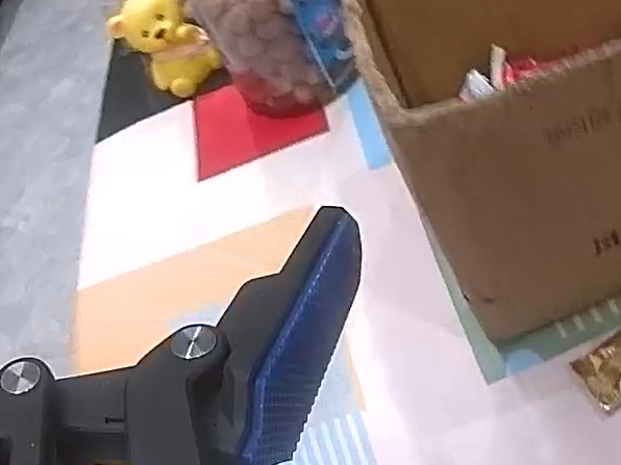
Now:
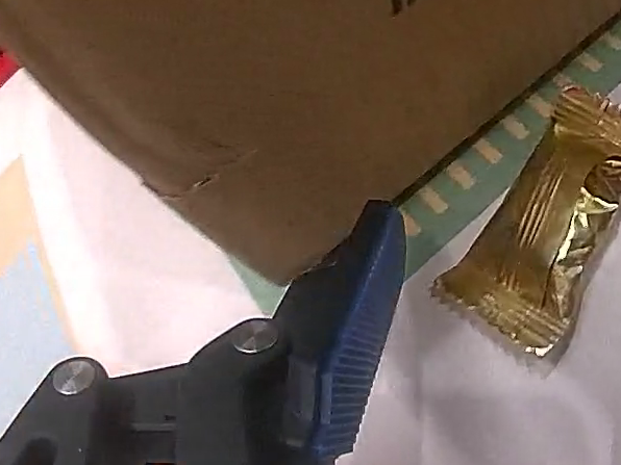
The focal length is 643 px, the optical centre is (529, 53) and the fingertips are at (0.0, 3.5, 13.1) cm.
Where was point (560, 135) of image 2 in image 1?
out of view
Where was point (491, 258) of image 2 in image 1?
[598, 360]
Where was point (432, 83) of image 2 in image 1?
[597, 277]
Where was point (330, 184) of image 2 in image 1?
[535, 309]
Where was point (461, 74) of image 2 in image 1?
[612, 273]
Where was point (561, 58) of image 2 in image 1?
out of view
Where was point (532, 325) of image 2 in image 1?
[606, 395]
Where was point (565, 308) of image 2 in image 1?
out of view
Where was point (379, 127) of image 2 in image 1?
[566, 291]
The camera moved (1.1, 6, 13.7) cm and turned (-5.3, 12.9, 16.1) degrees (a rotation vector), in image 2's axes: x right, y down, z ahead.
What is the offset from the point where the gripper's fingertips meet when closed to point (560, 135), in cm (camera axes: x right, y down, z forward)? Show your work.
Same point in image 1: out of view, so can't triangulate
Depth by eye ≈ 13.4 cm
Right of the camera = (x - centre x) * depth / focal length = (560 - 529) * 13.4 / 643 = 0.6 cm
Down from the camera = (y - centre y) * depth / focal length = (135 - 53) * 13.4 / 643 = 1.7 cm
From the fingertips = (right, down, depth) - fingertips = (0.6, 1.7, 13.4) - (0.0, 3.5, 13.1) = (0.6, -1.8, 0.3) cm
Between the fingers? maybe
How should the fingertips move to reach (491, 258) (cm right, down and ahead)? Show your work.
Same point in image 1: (598, 360)
Lens distortion: too large to triangulate
Depth by eye ≈ 12.3 cm
Right of the camera ≈ -0.8 cm
Down from the camera ≈ 4.1 cm
From the fingertips = (right, down, depth) - fingertips = (-0.8, 4.1, 12.3) - (0.0, 3.5, 13.1) = (-0.8, 0.6, -0.8) cm
Between the fingers? yes
